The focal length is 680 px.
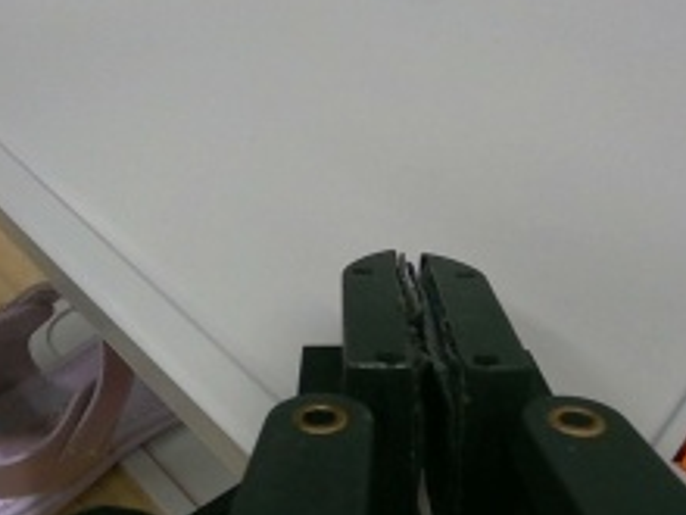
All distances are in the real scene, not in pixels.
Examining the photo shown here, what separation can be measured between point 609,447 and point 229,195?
93 mm

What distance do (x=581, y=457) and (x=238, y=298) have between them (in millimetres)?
72

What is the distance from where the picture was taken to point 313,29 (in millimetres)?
177

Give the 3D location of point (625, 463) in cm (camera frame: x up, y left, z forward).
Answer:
(-1.9, -2.6, 6.1)

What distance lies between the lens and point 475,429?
0.073 m

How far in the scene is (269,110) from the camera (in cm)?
15.5

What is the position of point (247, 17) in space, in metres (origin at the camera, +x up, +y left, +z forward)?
(0.064, 0.025, 0.181)

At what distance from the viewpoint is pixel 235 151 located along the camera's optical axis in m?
0.146

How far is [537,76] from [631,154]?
0.032m

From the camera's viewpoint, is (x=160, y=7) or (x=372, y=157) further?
(x=160, y=7)

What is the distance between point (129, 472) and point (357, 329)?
0.218m

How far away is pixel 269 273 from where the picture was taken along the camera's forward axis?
124 mm

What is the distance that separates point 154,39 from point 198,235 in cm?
7.1

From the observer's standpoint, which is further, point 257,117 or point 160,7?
point 160,7

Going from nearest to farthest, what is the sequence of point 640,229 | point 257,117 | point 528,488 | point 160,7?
point 528,488, point 640,229, point 257,117, point 160,7

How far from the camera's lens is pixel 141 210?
5.28 inches

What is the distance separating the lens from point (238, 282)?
0.401 ft

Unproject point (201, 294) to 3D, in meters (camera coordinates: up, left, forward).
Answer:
(-0.007, 0.025, 0.120)

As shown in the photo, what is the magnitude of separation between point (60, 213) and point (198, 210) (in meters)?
0.026

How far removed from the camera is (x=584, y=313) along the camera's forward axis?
11.7cm

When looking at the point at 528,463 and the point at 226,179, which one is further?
the point at 226,179

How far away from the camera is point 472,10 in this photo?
18.4 centimetres

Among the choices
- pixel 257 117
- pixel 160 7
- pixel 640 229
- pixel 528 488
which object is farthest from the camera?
pixel 160 7
